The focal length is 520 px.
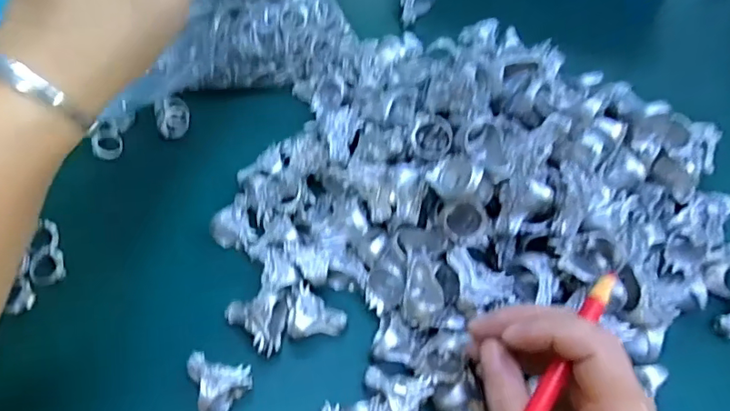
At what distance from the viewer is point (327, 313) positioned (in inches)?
12.71

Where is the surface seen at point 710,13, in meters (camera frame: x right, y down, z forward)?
(0.328, -0.184, 0.519)

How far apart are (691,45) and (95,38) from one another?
1.765ft

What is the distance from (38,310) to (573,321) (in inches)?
12.43

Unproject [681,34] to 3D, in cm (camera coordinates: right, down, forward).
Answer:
(30.9, -16.9, 53.1)

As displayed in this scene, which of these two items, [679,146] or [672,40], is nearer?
[679,146]

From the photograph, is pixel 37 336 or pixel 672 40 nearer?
pixel 37 336

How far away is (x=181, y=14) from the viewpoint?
21.7cm

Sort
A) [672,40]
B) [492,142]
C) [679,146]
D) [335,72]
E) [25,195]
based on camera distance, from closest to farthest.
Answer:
[25,195] < [492,142] < [679,146] < [335,72] < [672,40]

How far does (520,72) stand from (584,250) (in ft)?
0.381

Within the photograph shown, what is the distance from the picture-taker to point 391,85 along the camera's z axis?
366 mm

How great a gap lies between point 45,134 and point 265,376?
0.189 metres

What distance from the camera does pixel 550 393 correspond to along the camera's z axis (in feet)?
0.777

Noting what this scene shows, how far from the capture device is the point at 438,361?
0.316 metres

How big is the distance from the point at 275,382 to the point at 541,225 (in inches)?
7.20

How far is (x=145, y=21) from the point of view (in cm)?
20.1

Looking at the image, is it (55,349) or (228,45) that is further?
(228,45)

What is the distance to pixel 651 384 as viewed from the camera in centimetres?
30.8

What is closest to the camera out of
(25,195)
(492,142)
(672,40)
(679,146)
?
(25,195)

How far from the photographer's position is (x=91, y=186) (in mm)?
368

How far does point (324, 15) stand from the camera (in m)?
0.397

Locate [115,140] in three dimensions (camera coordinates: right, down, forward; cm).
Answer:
(-18.9, -4.9, 38.3)

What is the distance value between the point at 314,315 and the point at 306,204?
0.074m
